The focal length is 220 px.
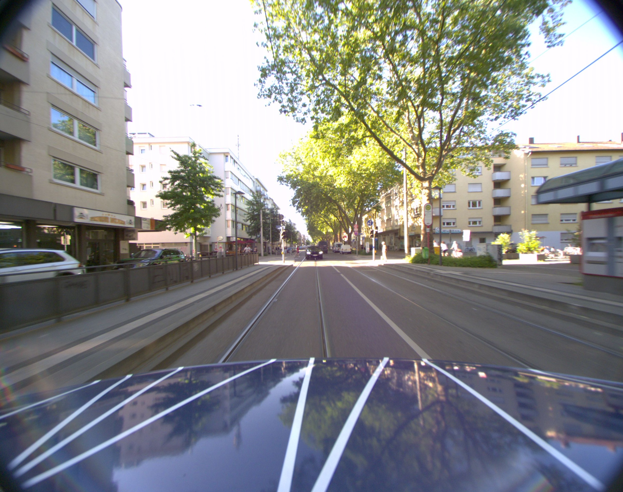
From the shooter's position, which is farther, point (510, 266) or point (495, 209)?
point (495, 209)

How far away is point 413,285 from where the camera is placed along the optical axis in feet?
30.4

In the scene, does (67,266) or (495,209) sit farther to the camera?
(495,209)

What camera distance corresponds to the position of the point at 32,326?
3.55 metres

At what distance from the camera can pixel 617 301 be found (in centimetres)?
491

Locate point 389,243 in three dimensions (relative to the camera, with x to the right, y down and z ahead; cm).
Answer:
(1884, -118, 5351)

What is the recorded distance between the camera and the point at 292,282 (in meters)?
10.3

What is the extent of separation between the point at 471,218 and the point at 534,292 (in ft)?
114

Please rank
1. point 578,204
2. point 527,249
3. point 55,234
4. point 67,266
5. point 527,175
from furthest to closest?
point 527,175 → point 527,249 → point 55,234 → point 67,266 → point 578,204

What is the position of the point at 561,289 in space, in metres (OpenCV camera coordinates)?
(7.34, 1.22, 6.47)

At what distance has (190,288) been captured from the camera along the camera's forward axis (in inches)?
312

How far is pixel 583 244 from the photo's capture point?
5.43 metres

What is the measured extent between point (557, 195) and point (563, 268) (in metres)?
12.0

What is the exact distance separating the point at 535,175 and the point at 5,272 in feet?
162

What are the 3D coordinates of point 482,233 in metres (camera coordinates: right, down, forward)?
(25.95, -2.23, 33.40)

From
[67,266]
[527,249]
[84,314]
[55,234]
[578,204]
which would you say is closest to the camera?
[84,314]

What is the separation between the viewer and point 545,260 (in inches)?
686

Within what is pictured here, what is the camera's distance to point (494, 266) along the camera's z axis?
12.3m

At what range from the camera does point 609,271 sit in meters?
4.96

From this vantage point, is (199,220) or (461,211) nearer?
(199,220)

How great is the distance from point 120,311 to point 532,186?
46193 millimetres

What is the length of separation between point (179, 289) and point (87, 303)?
342 cm

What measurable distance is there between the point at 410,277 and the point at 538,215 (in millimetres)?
35401
